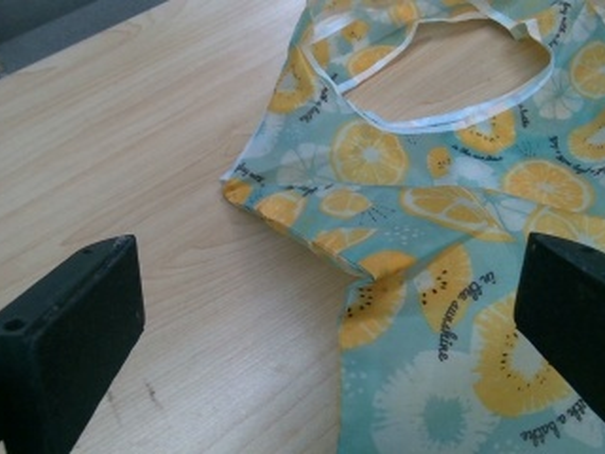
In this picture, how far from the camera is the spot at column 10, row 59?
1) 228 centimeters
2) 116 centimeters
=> 2) 116 centimeters
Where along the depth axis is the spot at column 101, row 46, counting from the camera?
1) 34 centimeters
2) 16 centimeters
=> 1) 34 centimeters
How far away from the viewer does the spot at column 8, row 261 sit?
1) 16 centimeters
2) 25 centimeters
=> 2) 25 centimeters
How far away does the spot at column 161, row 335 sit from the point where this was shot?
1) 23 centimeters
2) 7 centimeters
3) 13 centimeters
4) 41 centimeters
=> 1) 23 centimeters
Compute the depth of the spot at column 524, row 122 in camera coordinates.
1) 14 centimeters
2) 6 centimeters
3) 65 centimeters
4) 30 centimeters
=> 4) 30 centimeters
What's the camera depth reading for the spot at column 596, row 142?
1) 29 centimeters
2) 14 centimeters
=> 1) 29 centimeters
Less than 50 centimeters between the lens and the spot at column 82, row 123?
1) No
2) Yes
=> 2) Yes
